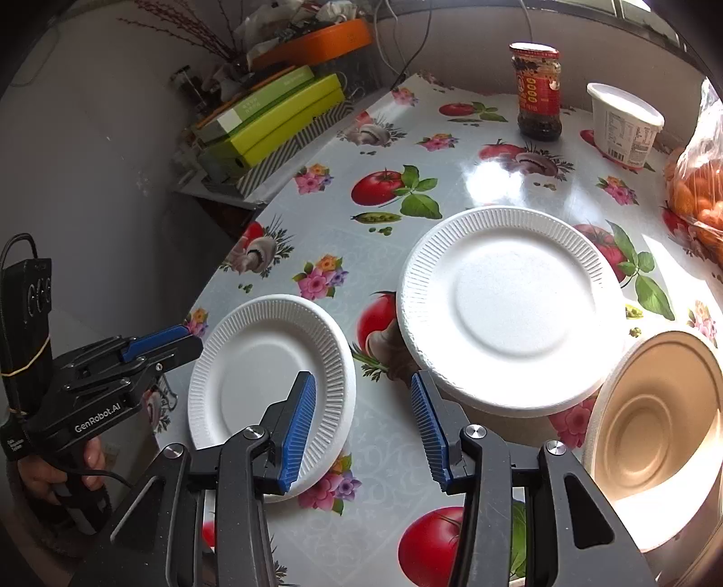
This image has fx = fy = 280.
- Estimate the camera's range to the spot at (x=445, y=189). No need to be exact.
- 11 inches
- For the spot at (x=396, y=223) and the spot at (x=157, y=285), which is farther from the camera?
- the spot at (x=157, y=285)
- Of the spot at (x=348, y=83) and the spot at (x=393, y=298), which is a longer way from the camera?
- the spot at (x=348, y=83)
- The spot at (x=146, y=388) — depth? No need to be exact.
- 5 inches
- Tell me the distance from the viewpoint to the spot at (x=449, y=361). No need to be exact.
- 7 inches
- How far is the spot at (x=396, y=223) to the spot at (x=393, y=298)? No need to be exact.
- 3 inches
